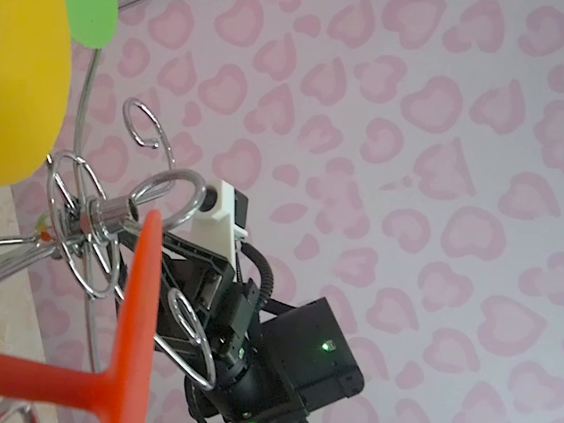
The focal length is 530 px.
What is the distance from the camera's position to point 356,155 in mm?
827

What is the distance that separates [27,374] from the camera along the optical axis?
8.7 cm

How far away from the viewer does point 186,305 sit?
0.373 meters

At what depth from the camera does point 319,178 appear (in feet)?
2.709

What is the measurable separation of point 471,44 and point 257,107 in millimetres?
283

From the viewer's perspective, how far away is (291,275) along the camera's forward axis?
826 mm

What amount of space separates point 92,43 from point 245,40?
2.135 ft

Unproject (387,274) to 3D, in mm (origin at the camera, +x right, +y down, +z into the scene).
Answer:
(129, 81, 828)

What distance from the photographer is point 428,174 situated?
2.715 ft

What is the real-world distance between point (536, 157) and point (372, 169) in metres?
0.191

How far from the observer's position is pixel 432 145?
2.713 ft

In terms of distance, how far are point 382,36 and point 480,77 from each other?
131 mm

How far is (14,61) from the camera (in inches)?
4.85

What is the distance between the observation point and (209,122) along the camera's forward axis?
0.824 meters

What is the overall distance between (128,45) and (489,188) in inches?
21.38

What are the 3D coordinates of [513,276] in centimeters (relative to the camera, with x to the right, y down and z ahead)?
(27.6, 7.6, 83.0)

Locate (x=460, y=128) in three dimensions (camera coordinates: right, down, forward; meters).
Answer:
(0.218, -0.106, 0.828)
